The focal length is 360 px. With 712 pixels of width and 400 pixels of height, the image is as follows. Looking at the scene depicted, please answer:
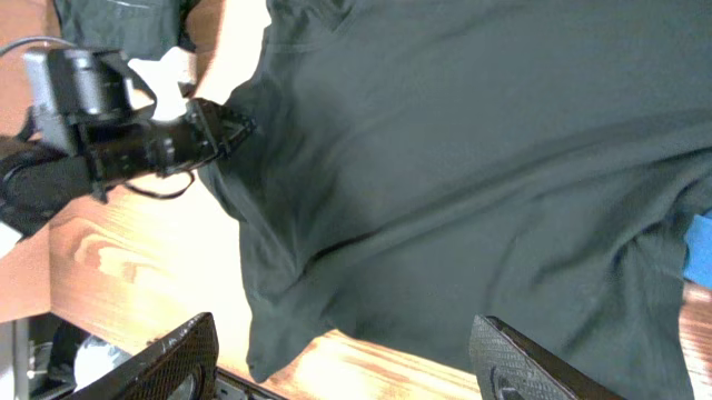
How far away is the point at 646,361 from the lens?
31.2 centimetres

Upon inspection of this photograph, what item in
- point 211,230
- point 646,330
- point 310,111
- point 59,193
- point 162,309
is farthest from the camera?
point 162,309

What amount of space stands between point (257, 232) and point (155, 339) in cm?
33.2

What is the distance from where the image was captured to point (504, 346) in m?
0.08

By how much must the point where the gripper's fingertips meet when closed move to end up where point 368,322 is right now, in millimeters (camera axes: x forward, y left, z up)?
(340, -20, -115)

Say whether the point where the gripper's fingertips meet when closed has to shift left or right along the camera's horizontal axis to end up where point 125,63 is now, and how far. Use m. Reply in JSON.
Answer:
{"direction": "left", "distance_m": 0.201}

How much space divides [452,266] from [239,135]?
0.30 m

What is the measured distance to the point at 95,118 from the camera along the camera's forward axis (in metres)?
0.31

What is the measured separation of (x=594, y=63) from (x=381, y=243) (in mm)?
272

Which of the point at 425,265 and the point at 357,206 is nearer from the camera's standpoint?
the point at 425,265

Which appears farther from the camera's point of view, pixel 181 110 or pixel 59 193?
pixel 181 110

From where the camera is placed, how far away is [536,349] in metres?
0.07

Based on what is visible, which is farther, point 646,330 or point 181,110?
point 181,110

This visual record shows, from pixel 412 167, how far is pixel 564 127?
0.15 m

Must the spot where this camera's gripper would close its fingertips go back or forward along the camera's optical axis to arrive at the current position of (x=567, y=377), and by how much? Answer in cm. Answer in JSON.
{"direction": "back", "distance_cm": 3.3}

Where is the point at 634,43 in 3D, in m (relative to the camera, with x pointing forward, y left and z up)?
(0.305, -0.241, 0.133)

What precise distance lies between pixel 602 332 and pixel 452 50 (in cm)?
30.7

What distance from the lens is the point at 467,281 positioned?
37.8 centimetres

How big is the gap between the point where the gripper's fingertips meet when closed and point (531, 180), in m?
0.31

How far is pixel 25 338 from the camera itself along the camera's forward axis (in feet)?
6.06

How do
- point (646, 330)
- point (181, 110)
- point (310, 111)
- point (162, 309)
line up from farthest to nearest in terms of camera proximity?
point (162, 309)
point (310, 111)
point (181, 110)
point (646, 330)

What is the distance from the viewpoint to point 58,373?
1.96 metres

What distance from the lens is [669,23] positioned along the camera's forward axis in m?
0.29

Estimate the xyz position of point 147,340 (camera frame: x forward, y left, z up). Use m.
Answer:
(0.657, 0.377, -0.260)

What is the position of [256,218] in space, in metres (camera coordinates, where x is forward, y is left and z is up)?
(0.502, 0.134, -0.027)

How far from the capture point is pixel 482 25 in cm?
36.0

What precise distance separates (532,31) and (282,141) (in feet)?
1.03
